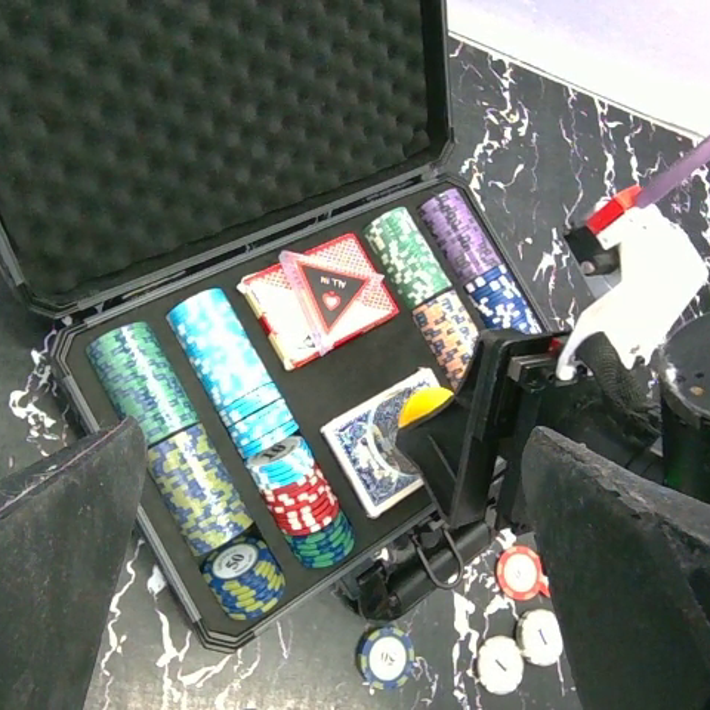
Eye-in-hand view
Question: Checking: how far is the black foam-lined case at (187, 136) from my camera right now in millimetres? Just the number.
Answer: 393

Question: sideways move needed to align with the black foam-lined case at (187, 136) in millimetres?
Answer: left: 91

